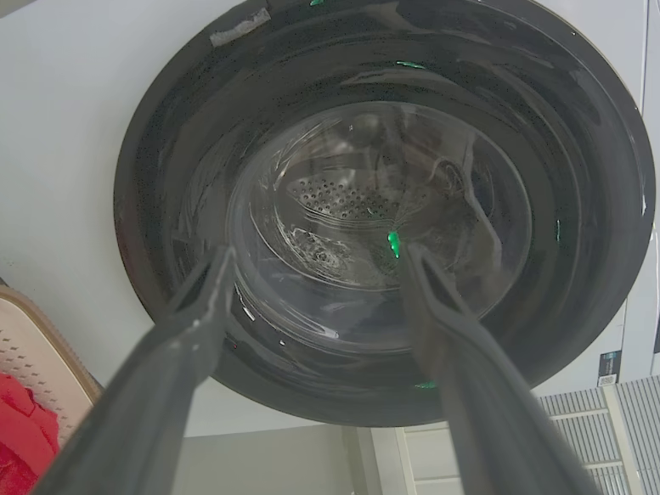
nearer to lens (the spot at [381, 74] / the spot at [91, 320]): spot at [381, 74]
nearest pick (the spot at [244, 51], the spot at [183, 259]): spot at [244, 51]
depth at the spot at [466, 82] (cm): 32.5
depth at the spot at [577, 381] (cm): 55.5
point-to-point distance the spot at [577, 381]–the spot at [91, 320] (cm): 64.8
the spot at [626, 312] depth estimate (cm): 48.7
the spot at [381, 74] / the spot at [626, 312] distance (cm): 40.7
